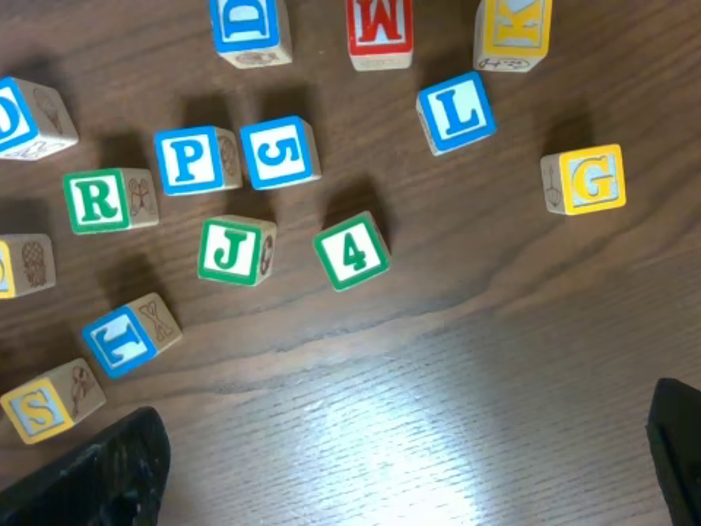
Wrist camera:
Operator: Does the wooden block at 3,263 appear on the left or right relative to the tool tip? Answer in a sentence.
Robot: In this image, the wooden block at 3,263 sits on the gripper's left.
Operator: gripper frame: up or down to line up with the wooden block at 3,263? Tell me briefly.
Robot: Go down.
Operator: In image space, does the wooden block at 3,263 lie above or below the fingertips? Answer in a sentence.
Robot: In the frame, the wooden block at 3,263 is above the fingertips.
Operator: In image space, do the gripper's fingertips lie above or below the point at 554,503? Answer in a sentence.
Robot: In the photo, the gripper's fingertips are above the point at 554,503.
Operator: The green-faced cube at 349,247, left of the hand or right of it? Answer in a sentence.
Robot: Aligning the TCP with the green-faced cube at 349,247 requires a shift to the left.
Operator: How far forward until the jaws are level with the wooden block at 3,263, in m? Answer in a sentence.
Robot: The approach depth from the fingertips to the wooden block at 3,263 is about 0.141 m.
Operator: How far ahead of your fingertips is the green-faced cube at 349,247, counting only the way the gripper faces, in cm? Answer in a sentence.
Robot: The gripper's remaining advance to be level with the green-faced cube at 349,247 is 14.3 cm.
